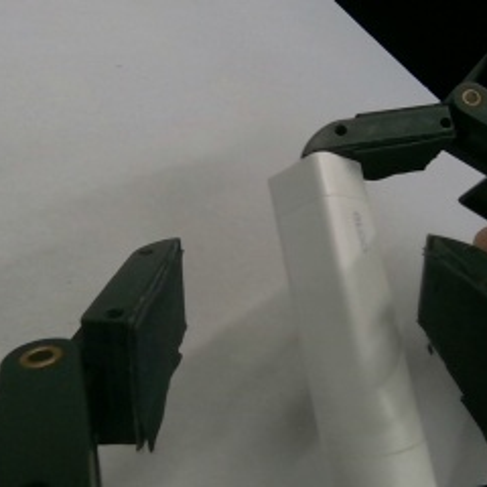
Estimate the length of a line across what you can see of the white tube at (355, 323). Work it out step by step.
Real size ≈ 2.1 cm
Opposite edges: (302, 337), (388, 316)
Size in the image = √((388 - 302)² + (337 - 316)²) = 89 px
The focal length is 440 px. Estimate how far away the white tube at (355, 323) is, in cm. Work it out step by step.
Distance = focal length · real size / size in the image = 440 · 2.1 / 89 = 10.4 cm
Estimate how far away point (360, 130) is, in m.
0.12
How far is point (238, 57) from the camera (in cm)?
30.8
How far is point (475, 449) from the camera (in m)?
0.20
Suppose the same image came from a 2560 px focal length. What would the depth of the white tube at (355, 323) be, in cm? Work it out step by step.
Distance = focal length · real size / size in the image = 2560 · 2.1 / 89 = 60.4 cm
